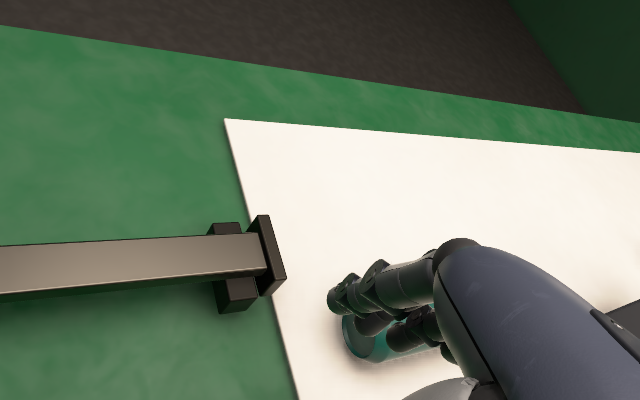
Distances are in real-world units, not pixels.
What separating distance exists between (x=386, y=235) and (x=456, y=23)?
8.707ft

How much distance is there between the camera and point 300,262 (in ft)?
1.497

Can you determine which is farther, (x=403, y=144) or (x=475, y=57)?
(x=475, y=57)

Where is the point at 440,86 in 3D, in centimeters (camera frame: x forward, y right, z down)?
(233.4, 58.6, -55.2)

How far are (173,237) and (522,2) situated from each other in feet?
12.052

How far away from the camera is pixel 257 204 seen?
470 millimetres

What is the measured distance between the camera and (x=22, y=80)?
43.3cm

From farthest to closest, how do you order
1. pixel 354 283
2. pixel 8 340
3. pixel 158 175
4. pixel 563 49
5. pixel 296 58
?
pixel 563 49, pixel 296 58, pixel 158 175, pixel 8 340, pixel 354 283

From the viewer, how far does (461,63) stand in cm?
257.9

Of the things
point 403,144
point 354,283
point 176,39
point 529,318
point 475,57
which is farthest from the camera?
point 475,57

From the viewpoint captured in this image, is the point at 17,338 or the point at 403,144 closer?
the point at 17,338

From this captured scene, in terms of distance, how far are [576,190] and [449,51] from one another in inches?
78.10

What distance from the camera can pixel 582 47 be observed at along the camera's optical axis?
119.29 inches

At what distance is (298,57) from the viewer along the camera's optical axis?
6.315 feet

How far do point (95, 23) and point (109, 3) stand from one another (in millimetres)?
123

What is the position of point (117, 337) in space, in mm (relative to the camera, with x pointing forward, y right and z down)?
(353, -149, 101)

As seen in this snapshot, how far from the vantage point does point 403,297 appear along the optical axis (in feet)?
0.527

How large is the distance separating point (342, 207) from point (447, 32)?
2.488m

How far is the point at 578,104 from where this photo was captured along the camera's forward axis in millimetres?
3033

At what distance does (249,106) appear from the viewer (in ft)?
1.806

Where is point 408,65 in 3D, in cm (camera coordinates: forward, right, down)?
(230.1, 42.4, -64.4)

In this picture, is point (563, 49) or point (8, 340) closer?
point (8, 340)

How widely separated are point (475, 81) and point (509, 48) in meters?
0.677
